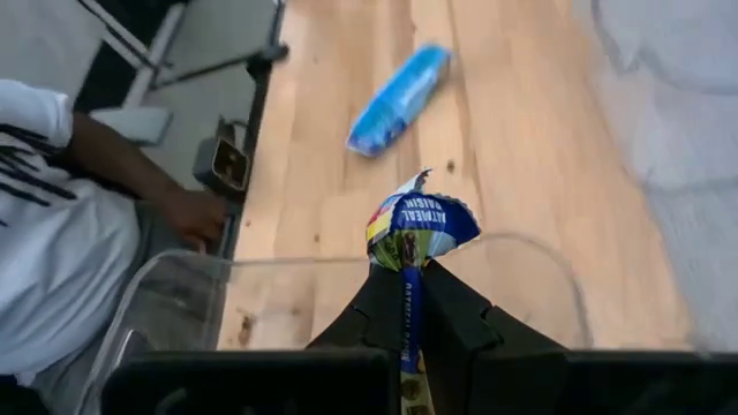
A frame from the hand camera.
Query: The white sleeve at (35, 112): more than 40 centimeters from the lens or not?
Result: yes
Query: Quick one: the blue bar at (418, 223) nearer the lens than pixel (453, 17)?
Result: yes
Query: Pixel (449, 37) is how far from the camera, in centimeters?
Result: 38.5 centimeters
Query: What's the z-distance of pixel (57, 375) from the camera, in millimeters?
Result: 636 millimeters
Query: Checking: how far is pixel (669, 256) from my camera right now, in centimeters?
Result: 23.3 centimeters
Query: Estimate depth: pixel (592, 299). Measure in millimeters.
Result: 238 millimeters
